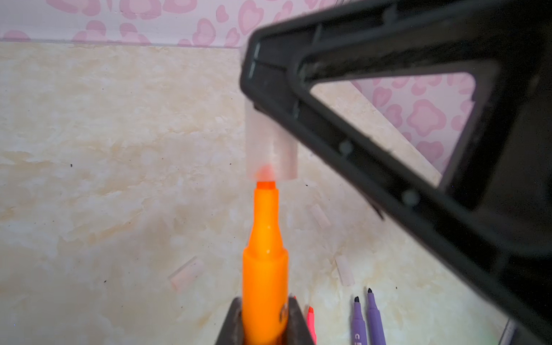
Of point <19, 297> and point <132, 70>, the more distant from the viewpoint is point <132, 70>.
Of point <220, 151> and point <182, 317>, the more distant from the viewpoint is point <220, 151>.
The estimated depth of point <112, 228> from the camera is 25.7 cm.
